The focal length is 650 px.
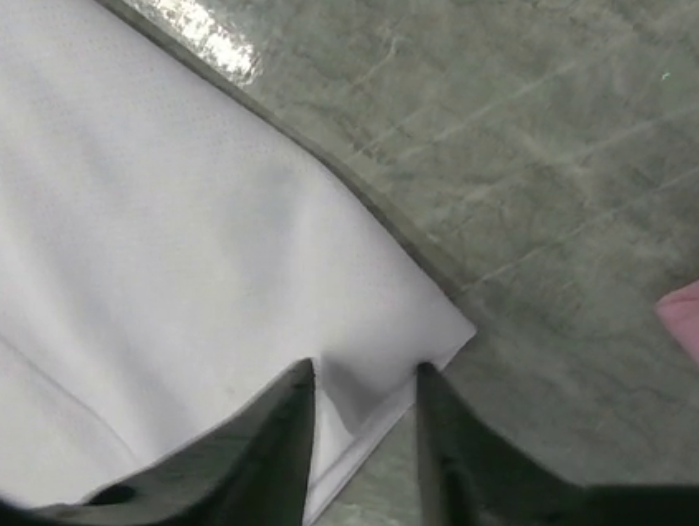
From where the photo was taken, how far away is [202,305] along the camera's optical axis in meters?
0.167

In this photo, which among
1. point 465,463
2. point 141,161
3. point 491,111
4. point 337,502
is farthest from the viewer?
point 337,502

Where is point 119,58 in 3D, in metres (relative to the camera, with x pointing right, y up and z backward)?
(-0.049, 0.044, -0.145)

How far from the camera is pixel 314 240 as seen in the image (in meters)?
0.151

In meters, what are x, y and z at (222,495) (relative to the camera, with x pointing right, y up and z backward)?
(-0.015, -0.027, -0.074)

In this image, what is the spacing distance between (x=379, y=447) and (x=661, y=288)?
0.083 metres

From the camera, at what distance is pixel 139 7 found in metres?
0.140

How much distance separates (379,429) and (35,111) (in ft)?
0.373

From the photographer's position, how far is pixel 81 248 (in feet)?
0.555

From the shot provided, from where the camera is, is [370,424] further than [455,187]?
Yes

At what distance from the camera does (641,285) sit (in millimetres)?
137

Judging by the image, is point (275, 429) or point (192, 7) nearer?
point (275, 429)

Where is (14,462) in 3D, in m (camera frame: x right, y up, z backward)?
(-0.109, -0.065, -0.214)

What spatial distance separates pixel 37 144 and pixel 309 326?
7.8 centimetres

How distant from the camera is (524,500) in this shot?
7.0 cm

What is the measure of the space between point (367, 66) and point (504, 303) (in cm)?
6.0

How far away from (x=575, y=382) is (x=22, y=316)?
0.491 feet

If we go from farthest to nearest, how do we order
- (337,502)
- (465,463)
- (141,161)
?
(337,502), (141,161), (465,463)

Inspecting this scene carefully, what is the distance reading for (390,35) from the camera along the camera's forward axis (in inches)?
5.09

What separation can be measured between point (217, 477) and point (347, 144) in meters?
0.081

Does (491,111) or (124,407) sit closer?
(491,111)

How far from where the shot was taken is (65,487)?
8.41 inches

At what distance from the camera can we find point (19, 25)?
0.148 metres
